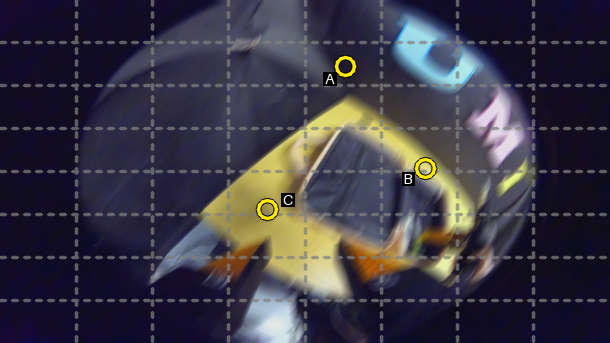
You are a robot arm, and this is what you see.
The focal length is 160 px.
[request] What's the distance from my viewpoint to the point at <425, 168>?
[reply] 50.8 cm
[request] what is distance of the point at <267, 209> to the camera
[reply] 30.8 cm
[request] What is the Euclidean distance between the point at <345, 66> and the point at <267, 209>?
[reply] 63.2 cm
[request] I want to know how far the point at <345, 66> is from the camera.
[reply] 44.5 cm
